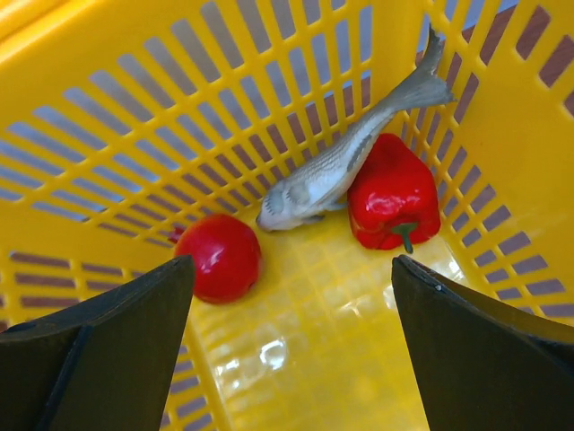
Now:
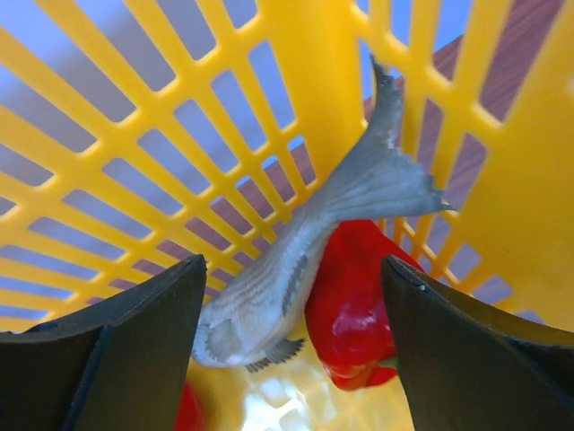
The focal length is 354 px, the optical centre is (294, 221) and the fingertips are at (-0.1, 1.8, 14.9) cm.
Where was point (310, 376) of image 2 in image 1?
[340, 243]
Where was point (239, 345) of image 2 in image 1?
[307, 198]
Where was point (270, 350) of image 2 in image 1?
[326, 207]
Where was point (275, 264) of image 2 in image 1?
[346, 143]
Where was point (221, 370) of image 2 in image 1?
[276, 236]
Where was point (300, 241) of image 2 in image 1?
[367, 126]
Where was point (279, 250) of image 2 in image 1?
[350, 134]
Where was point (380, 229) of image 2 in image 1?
[406, 145]
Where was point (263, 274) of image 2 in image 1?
[334, 152]
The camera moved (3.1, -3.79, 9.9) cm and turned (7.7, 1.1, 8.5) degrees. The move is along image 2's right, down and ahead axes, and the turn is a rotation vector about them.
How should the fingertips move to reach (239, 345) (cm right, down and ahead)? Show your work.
Match in image 1: (307, 198)
Lens distortion: small
Without the rotation = (307, 198) rotated by (-7.7, -1.1, -8.5) degrees = (300, 244)
Disparity in y = 244 − 345 = -101 px
Pixels from centre = 244 − 221 = 23 px
Depth = (focal length × move down − pixels from centre × move ahead) / disparity = (354 × (-3.79) − 23 × 9.9) / (-101) = (-1341.66 − 227.7) / (-101) = -1569.36 / (-101) = 15.5 cm
Right of the camera = (x − centre x) × depth / focal length = (239 − 294) × 15.5 / 354 = -2.4 cm
Down from the camera = (y − centre y) × depth / focal length = (345 − 221) × 15.5 / 354 = 5.4 cm
From the fingertips = (right, down, depth) − fingertips = (-2.4, 5.4, 15.5) − (-0.1, 1.8, 14.9) = (-2.3, 3.6, 0.6) cm
Between the fingers? no
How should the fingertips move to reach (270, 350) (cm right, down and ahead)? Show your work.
Match in image 1: (326, 207)
Lens distortion: small
Without the rotation = (326, 207) rotated by (-7.7, -1.1, -8.5) degrees = (320, 250)
Disparity in y = 250 − 350 = -100 px
Pixels from centre = 250 − 221 = 29 px
Depth = (focal length × move down − pixels from centre × move ahead) / disparity = (354 × (-3.79) − 29 × 9.9) / (-100) = (-1341.66 − 287.1) / (-100) = -1628.76 / (-100) = 16.3 cm
Right of the camera = (x − centre x) × depth / focal length = (270 − 294) × 16.3 / 354 = -1.1 cm
Down from the camera = (y − centre y) × depth / focal length = (350 − 221) × 16.3 / 354 = 5.9 cm
From the fingertips = (right, down, depth) − fingertips = (-1.1, 5.9, 16.3) − (-0.1, 1.8, 14.9) = (-1.0, 4.1, 1.4) cm
Between the fingers? no
